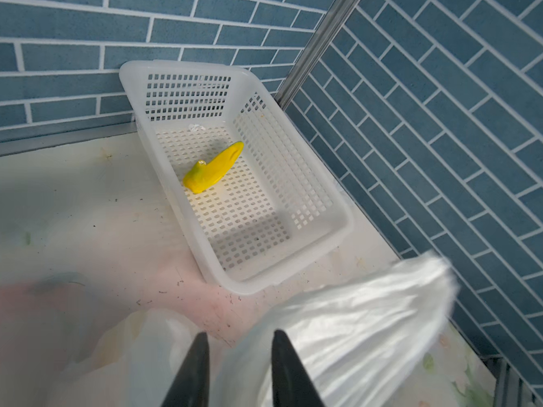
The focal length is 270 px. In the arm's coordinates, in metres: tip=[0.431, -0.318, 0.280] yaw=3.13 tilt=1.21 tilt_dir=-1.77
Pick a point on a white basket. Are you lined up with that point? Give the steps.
White basket: pixel (188, 96)
Spot straight below the gripper: (218, 353)
Offset right in the picture ~ -0.001 m
Offset up in the picture ~ 0.406 m
Picture right, in the arm's axes = (cos(yaw), sin(yaw)) = (cos(3.13), sin(3.13)) = (-1.000, 0.012)
Picture up, in the arm's axes = (-sin(yaw), cos(yaw)) = (-0.012, -1.000)
Move = offset right * picture right + offset up * picture up = -0.001 * (-1.000, 0.012) + 0.406 * (-0.012, -1.000) = (-0.004, -0.406) m
Target = tip + move = (0.431, -0.318) + (-0.004, -0.406) = (0.427, -0.724) m
Distance to move = sqrt((-0.004)**2 + (-0.406)**2) = 0.406 m
Lined up (within 0.02 m)? 0.406 >= 0.02, so no
